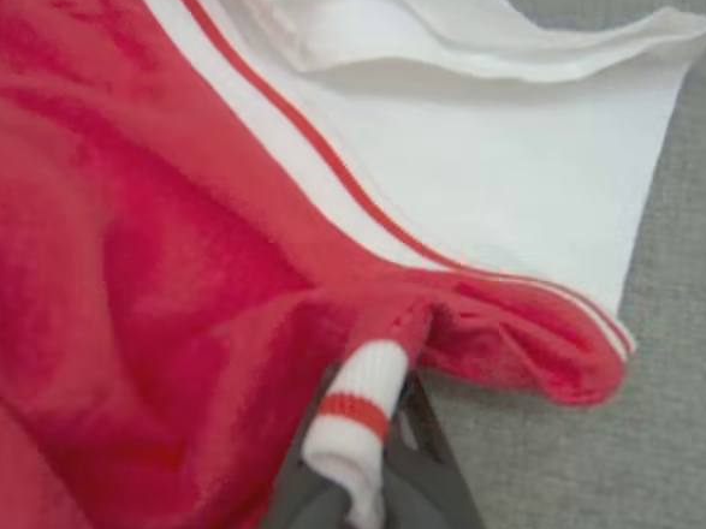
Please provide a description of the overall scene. A red and white piece of fabric, which appears to be a garment, lies on a grey textured surface, with red and white stripes along its trim. At the bottom of the view, dark gripper fingers are positioned at a ribbed white section with a red stripe. The red fabric is loosely wrinkled, while the white panel extends toward the upper right.
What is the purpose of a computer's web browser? A web browser is used to retrieve and display pages from the World Wide Web.
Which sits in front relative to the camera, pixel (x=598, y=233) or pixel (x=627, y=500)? pixel (x=627, y=500)
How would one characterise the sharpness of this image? The image is rather soft and slightly blurred, with little fine detail visible.
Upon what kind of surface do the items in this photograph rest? They rest on a grey surface with a woven, fabric-like texture.
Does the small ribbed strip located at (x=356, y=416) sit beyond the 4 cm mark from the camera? yes
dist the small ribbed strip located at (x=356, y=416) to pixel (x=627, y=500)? around 6.7 cm
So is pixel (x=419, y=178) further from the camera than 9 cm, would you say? yes
